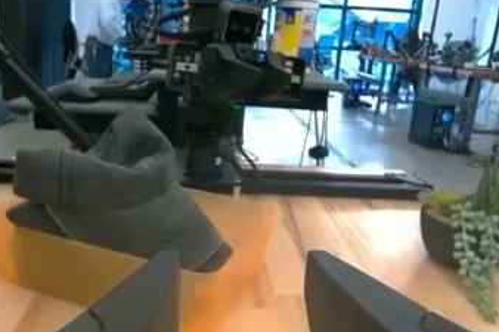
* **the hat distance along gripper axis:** 295 millimetres
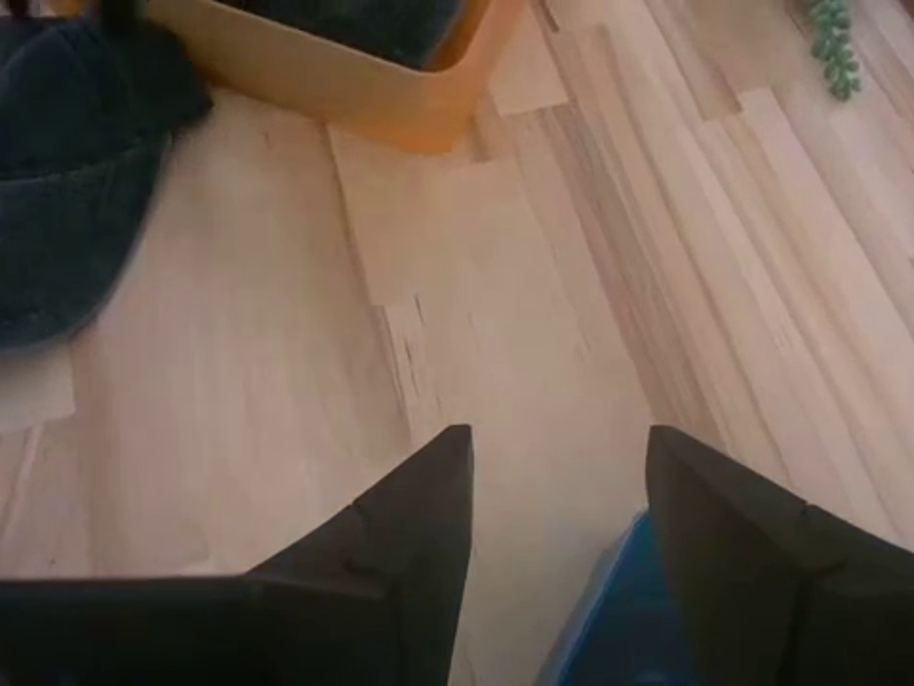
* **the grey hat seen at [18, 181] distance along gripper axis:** 184 millimetres
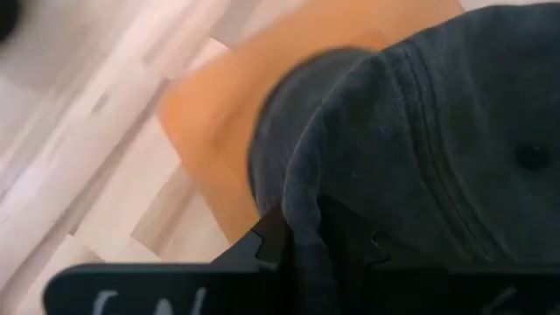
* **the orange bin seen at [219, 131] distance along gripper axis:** 138 millimetres
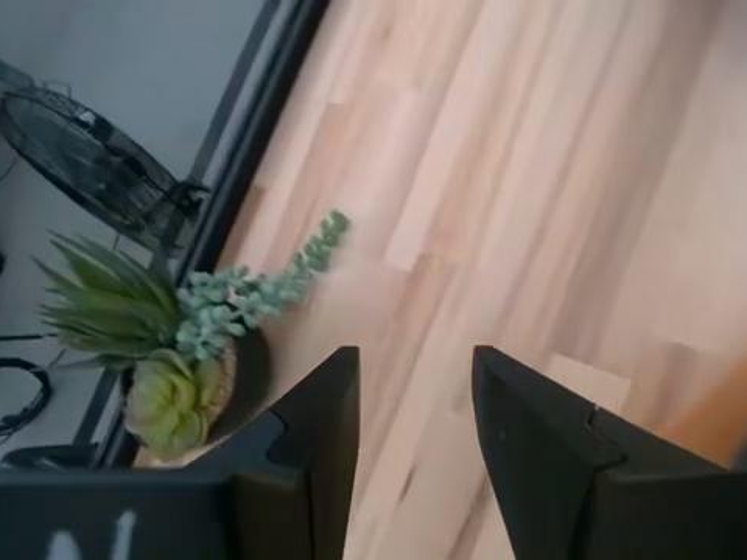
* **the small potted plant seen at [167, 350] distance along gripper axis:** 154 millimetres
